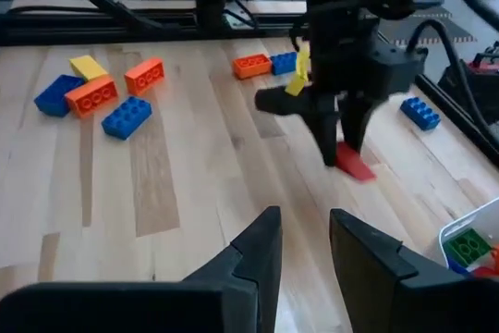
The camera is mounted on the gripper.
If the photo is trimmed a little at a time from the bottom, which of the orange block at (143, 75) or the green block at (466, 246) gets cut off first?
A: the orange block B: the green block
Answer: B: the green block
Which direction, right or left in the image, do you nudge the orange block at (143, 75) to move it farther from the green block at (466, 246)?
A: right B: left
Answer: B: left
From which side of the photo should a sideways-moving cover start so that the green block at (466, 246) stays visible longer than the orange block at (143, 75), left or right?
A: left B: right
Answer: A: left
